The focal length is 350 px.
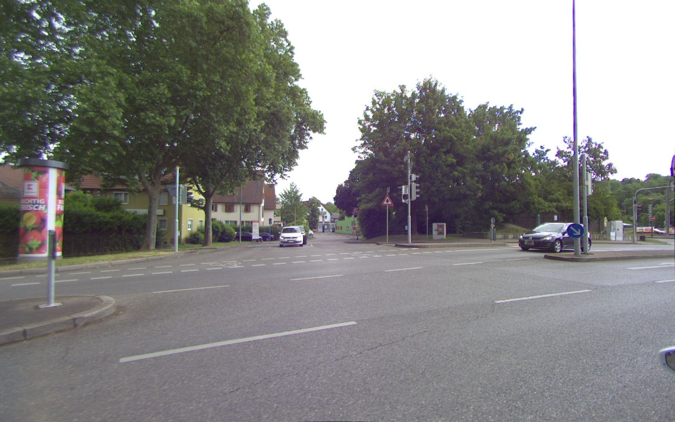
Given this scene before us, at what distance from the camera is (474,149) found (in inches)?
1274

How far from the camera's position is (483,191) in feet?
112

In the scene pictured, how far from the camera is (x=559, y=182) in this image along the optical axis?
34.2 m

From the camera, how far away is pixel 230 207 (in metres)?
61.5

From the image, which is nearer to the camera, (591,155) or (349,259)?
(349,259)

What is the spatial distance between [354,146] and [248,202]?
31.7 metres

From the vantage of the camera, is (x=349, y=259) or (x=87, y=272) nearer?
(x=87, y=272)

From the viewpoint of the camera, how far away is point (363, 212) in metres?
41.3

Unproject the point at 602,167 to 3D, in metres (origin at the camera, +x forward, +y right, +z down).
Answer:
(35.52, 26.88, -4.49)

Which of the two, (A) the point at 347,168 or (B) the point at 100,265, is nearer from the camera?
(B) the point at 100,265

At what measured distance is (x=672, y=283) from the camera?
27.1 feet

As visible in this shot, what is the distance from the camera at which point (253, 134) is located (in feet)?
73.5

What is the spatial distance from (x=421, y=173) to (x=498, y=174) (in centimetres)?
672

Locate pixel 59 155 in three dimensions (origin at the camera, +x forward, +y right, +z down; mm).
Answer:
(15304, -12402, -2445)

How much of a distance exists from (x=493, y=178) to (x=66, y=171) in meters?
30.8

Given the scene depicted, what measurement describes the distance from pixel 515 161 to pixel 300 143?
1938 cm

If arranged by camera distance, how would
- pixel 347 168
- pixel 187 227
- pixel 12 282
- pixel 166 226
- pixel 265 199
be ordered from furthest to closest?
pixel 265 199
pixel 347 168
pixel 187 227
pixel 166 226
pixel 12 282

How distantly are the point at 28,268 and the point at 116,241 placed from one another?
2172cm

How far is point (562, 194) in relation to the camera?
107 ft

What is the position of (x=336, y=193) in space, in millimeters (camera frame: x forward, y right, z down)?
(60782, -595, -3386)

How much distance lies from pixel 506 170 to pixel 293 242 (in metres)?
20.3

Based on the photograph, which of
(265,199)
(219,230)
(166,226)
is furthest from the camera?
(265,199)

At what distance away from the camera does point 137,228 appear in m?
30.6
